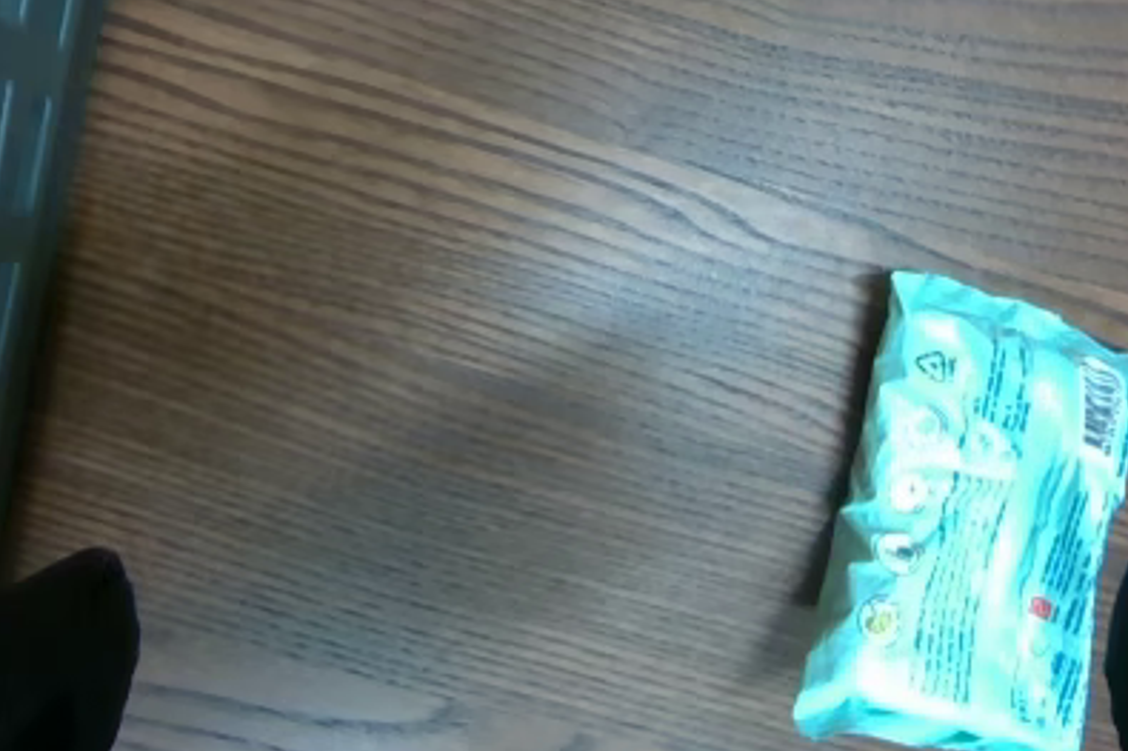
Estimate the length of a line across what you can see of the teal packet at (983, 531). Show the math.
True size: about 6.8 cm
Edge pixels: (850, 501), (1101, 558)
Size in pixels = sqrt((1101 - 850)^2 + (558 - 501)^2) = 257 px
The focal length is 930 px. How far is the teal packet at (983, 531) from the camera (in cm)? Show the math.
Distance = focal length * true size / size in pixels = 930 * 6.8 / 257 = 24.6 cm
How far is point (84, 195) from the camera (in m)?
0.252
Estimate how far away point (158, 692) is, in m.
0.255
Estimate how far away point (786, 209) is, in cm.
26.9
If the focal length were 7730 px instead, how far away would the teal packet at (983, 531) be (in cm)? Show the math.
Distance = focal length * true size / size in pixels = 7730 * 6.8 / 257 = 204.5 cm
